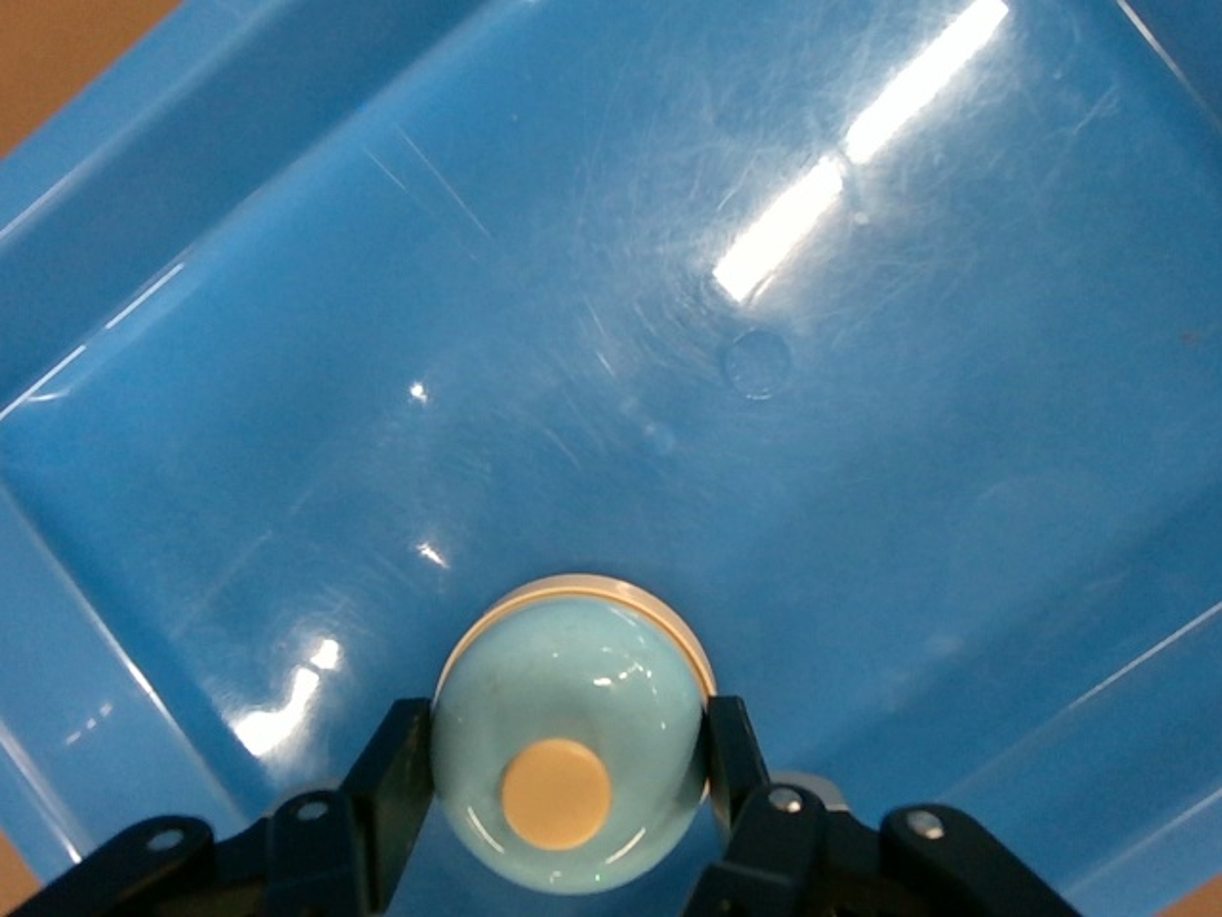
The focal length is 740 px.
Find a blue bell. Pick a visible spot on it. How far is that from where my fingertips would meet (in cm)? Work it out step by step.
Where the fingertips would meet: pixel (566, 730), depth ≈ 16.4 cm
Blue bell: pixel (575, 690), depth ≈ 13.7 cm
Forward = object depth - fingertip depth = 13.7 - 16.4 = -2.7 cm
Right of the fingertips ≈ 0.3 cm
Down from the fingertips ≈ -1.7 cm
Distance = √(forward² + right² + down²) = √((-2.7)² + 0.3² + (-1.7)²) = 3.2 cm
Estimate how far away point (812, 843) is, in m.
0.103
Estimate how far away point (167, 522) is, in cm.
18.7
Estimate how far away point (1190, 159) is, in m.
0.167
